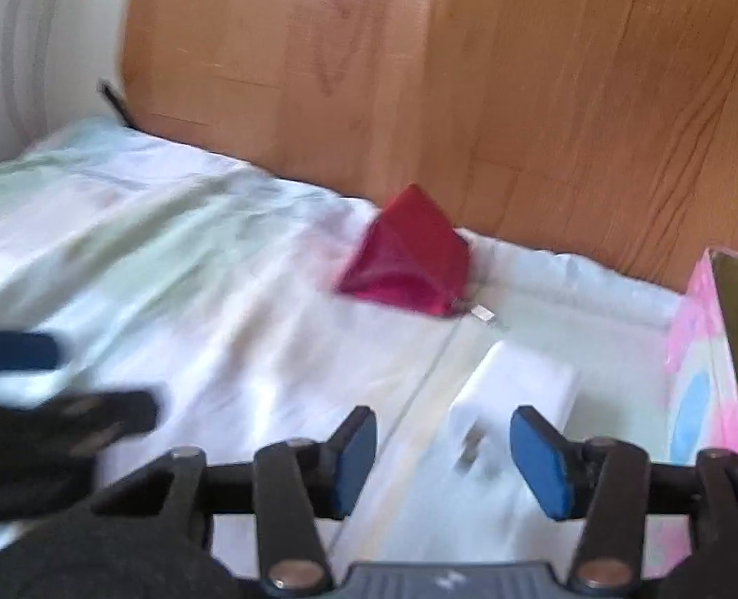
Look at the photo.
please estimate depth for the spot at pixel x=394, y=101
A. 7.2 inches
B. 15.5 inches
B.
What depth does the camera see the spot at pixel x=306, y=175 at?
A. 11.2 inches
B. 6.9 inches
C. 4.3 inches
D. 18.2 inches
D.
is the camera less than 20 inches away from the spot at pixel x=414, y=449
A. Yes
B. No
A.
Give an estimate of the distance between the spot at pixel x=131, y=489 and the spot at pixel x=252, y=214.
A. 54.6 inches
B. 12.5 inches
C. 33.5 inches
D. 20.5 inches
B.
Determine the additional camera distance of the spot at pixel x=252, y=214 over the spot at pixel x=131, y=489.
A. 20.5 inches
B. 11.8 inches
B.
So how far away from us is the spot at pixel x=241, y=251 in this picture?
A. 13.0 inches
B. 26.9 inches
A.
